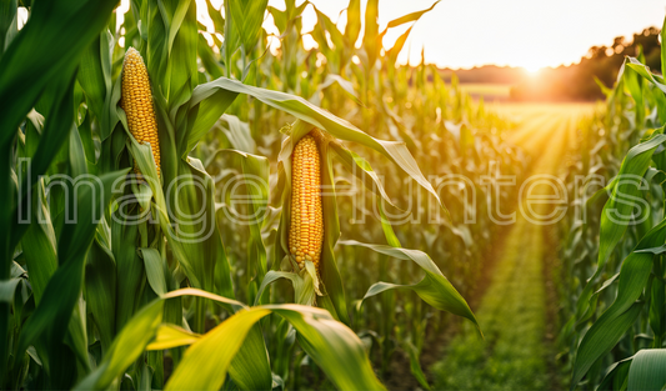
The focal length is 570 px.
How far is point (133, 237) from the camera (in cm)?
78.2
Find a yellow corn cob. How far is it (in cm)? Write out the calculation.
Position in the image: (306, 204)
Endpoints: (304, 266), (305, 136)
Size in the image = sqrt((305 - 304)**2 + (266 - 136)**2) = 130 px
Physical size ~ 18.0 cm
Distance from the camera = focal length * physical size / size in the image = 570 * 18.0 / 130 = 78.9 cm
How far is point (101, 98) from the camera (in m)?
0.783
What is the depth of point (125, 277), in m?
0.780
